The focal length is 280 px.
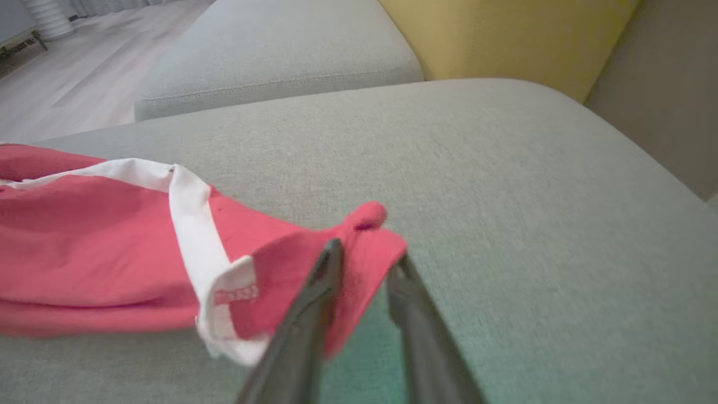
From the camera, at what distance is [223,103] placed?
492 mm

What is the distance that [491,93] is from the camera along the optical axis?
0.34m

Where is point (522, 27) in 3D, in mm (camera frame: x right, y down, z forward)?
(257, -312, 424)

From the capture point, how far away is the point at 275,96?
494mm

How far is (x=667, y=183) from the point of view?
0.23 meters

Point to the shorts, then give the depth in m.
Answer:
(84,253), 0.153 m

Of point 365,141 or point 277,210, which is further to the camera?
point 365,141

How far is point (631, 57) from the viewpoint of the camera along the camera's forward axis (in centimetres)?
45.8

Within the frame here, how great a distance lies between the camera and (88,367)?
14.8 cm

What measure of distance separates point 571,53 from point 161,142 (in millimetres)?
640

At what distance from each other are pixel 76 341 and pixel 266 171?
0.550 feet

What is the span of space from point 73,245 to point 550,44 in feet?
2.13

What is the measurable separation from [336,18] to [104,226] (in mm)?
646

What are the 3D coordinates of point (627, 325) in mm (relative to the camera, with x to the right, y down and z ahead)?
(156, 59, 154)

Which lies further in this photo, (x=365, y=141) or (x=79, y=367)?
(x=365, y=141)

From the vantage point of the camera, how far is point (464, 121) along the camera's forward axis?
0.29 metres

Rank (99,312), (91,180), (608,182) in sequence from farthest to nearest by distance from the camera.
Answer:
(608,182)
(91,180)
(99,312)

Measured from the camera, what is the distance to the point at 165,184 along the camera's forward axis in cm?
17.5
